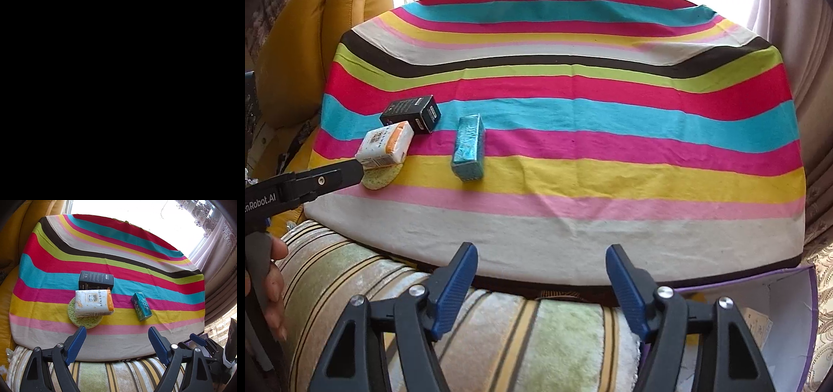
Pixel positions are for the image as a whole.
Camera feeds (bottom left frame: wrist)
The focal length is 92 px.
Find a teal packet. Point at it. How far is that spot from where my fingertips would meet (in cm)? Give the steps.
Where the fingertips would meet: pixel (116, 325), depth ≈ 13.1 cm
Teal packet: pixel (141, 308), depth ≈ 21.2 cm
Ahead = object depth - fingertip depth = 21.2 - 13.1 = 8.1 cm
Right of the fingertips ≈ 5.9 cm
Down from the fingertips ≈ -1.9 cm
Total distance = √(ahead² + right² + down²) = √(8.1² + 5.9² + (-1.9)²) = 10.2 cm
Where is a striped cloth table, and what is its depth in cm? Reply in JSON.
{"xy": [133, 259], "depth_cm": 39.7}
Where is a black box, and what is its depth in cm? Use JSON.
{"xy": [96, 280], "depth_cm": 20.0}
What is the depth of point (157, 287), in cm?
33.2
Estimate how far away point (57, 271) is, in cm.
22.7
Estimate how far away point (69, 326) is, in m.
0.167
